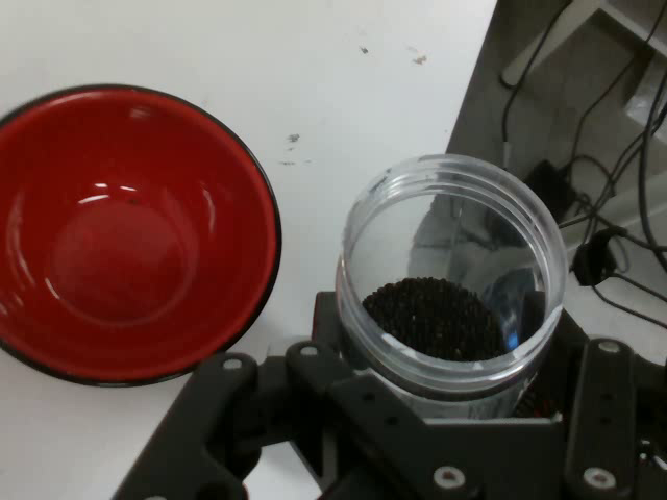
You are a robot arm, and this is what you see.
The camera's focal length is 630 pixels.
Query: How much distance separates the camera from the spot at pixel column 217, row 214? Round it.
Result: 14 inches
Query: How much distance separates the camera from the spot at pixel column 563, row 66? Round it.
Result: 52 inches
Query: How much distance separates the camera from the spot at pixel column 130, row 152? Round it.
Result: 14 inches
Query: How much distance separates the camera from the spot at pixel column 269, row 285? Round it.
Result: 13 inches
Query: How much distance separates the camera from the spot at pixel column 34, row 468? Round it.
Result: 12 inches
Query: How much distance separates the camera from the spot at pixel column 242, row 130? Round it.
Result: 16 inches
